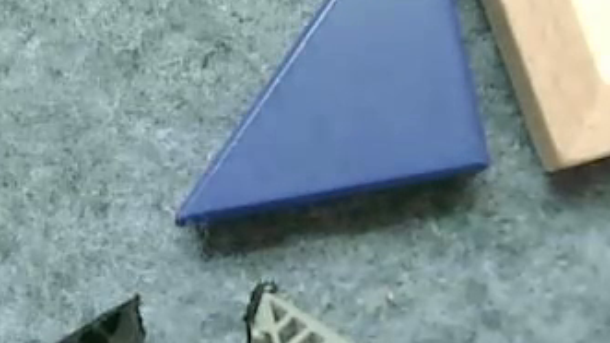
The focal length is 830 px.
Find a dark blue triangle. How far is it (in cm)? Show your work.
Pixel: (358, 91)
Endpoints: (295, 44), (474, 171)
Size in pixels = √((474 - 295)² + (171 - 44)²) = 219 px
Physical size ≈ 3.3 cm
Depth = focal length · physical size / size in pixels = 830 · 3.3 / 219 = 12.5 cm
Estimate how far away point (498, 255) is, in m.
0.130
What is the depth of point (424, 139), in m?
0.124
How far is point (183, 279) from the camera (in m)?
0.137
